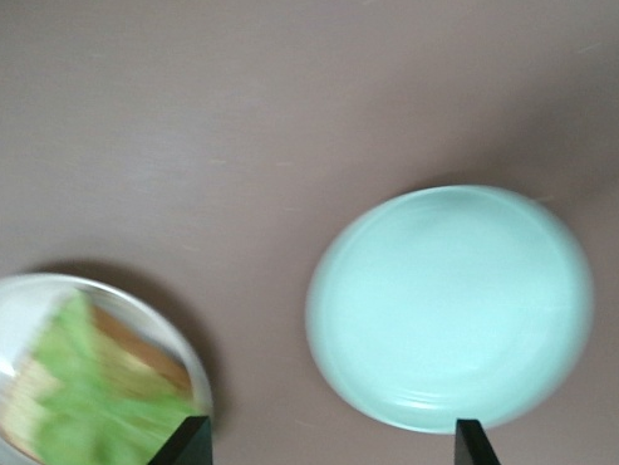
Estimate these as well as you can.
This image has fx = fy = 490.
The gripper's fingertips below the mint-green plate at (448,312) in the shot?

yes

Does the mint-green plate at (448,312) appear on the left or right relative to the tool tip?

right

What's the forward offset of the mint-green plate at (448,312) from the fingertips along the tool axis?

22.0 cm

